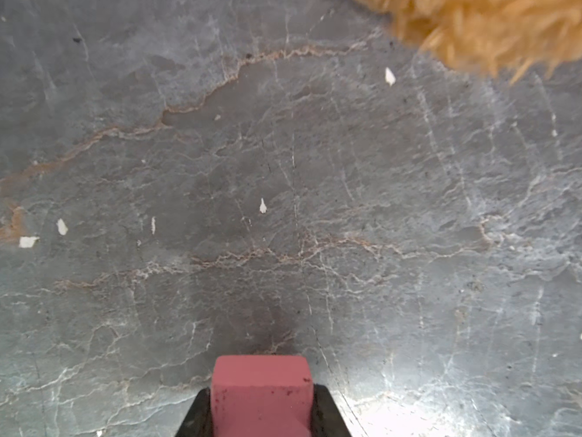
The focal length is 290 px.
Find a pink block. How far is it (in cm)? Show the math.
Position in the image: (262, 388)
Opposite edges: (213, 436), (310, 436)
Apparent span = 310 - 213 = 97 px
Actual span: about 2.6 cm
Distance = focal length * actual span / apparent span = 290 * 2.6 / 97 = 7.8 cm
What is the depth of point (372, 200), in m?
0.099
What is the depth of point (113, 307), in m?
0.106
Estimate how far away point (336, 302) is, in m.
0.103
